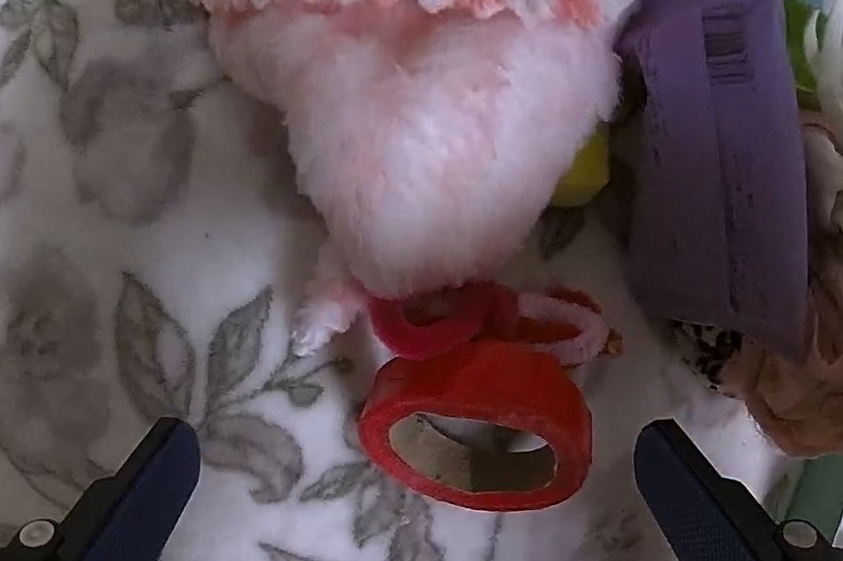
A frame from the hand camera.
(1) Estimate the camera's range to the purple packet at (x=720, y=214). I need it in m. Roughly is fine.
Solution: 0.11 m
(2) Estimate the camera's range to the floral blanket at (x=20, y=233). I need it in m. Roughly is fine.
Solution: 0.14 m
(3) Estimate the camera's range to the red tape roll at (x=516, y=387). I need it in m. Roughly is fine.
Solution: 0.11 m
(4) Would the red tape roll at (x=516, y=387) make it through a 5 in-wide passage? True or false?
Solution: true
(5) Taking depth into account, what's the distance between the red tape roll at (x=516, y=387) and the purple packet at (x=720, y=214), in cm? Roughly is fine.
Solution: 6 cm
